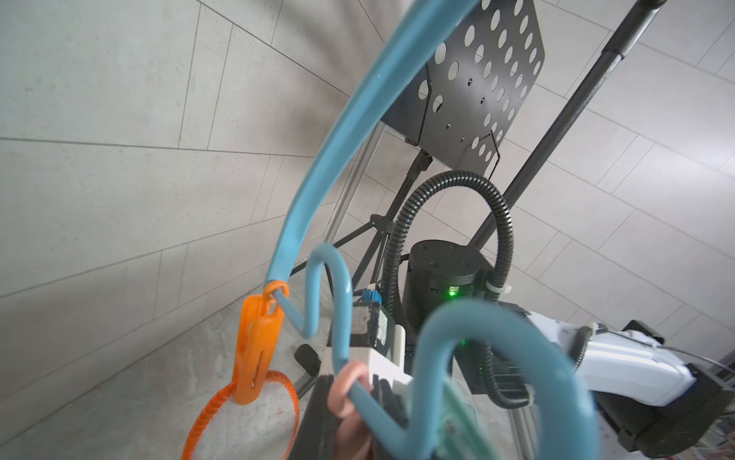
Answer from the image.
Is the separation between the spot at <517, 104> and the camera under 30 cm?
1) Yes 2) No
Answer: 2
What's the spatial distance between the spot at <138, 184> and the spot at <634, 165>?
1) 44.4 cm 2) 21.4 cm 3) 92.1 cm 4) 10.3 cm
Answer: 3
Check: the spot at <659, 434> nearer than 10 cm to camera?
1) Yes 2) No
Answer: 2
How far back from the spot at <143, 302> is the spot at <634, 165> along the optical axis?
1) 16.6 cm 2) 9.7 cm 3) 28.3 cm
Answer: 3
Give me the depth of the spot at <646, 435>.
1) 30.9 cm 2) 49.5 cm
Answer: 1
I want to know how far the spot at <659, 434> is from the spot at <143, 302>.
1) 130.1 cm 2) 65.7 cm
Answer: 2
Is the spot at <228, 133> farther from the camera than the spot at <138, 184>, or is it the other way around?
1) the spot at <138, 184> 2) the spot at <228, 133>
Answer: 2
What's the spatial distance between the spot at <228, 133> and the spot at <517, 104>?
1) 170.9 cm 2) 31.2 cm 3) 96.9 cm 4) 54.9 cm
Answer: 4
